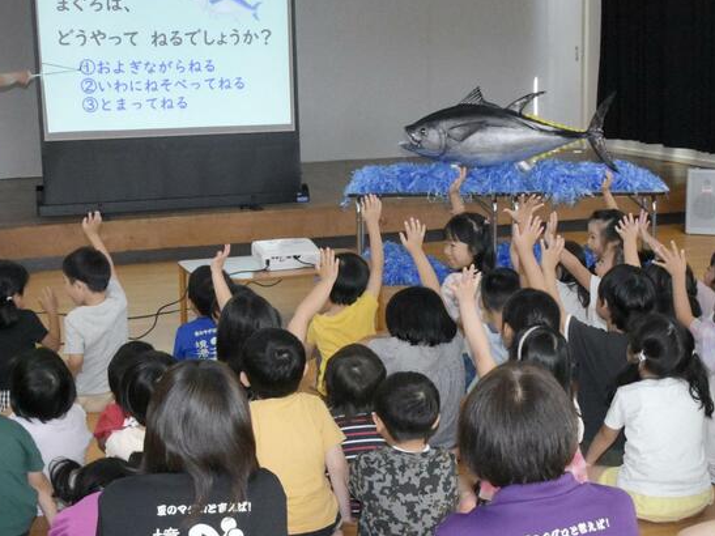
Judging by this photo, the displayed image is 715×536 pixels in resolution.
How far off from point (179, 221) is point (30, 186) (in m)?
2.06

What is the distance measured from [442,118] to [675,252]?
1860 mm

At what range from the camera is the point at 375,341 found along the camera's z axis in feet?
10.9

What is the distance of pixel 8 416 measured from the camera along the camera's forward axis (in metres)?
3.02

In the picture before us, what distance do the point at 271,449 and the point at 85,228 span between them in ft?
5.03

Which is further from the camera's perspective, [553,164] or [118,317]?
[553,164]

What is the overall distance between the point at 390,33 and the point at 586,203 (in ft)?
9.12

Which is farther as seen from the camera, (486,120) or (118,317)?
(486,120)

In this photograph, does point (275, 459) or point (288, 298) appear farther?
point (288, 298)

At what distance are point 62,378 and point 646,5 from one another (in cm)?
720

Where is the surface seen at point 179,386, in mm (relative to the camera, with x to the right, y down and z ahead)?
(-265, 176, 1678)

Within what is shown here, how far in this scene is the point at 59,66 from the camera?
6.32 metres

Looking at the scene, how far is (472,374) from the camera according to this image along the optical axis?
13.0 ft

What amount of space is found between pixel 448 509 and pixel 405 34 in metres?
7.20

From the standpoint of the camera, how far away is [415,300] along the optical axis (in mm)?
3309

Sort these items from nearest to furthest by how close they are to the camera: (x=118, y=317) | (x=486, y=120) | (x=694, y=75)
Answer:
(x=118, y=317) → (x=486, y=120) → (x=694, y=75)

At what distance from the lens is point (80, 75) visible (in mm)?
6371

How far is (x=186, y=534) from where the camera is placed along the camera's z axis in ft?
5.45

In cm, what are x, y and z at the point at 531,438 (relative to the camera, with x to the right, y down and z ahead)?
(25, 24, 161)

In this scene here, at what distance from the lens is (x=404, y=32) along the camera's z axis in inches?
370

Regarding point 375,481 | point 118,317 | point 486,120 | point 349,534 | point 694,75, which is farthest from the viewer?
point 694,75

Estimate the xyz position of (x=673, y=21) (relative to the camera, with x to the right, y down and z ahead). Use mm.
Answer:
(2458, -1914, 8719)

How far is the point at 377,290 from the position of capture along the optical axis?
394cm
